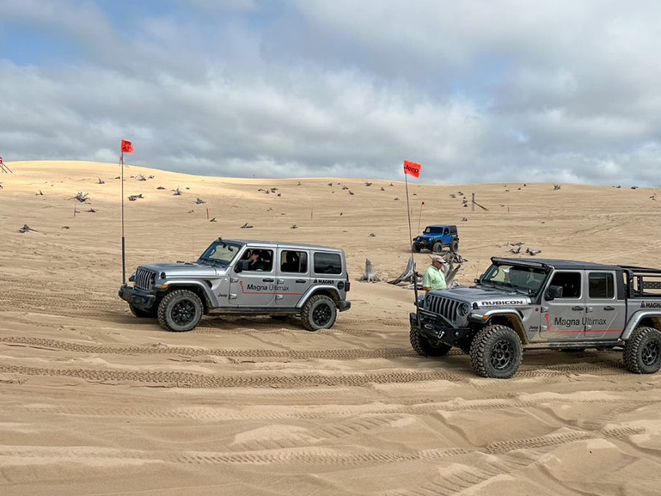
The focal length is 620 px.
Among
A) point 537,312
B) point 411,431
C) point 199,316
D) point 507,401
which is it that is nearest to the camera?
point 411,431

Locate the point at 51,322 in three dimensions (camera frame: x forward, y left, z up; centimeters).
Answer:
(1056, 462, -124)

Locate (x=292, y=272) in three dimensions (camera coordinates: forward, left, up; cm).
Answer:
(1187, 71, -47)

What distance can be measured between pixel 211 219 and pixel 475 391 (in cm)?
3041

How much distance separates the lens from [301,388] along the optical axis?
772 centimetres

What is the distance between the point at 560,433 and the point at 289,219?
31795mm

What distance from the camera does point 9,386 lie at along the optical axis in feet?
22.6

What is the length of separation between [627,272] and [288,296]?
5.88m

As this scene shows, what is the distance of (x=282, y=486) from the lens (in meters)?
4.88

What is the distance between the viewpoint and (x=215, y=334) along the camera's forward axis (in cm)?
1080

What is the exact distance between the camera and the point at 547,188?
56575mm

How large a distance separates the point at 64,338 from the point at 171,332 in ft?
5.61

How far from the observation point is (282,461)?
5.38m

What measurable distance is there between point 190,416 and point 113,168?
65.2 meters

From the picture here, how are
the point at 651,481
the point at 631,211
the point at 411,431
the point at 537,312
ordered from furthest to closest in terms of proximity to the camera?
the point at 631,211
the point at 537,312
the point at 411,431
the point at 651,481

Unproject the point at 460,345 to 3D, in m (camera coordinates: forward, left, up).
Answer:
(8.91, -1.86, -1.39)

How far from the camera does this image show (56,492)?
450 centimetres

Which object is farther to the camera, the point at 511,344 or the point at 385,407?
the point at 511,344

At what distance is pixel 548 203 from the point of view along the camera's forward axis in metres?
45.6

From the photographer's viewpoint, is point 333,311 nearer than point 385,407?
No

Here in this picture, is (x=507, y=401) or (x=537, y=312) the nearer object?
(x=507, y=401)

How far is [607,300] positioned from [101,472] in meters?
7.66

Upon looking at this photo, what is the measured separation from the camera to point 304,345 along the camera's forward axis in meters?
10.4
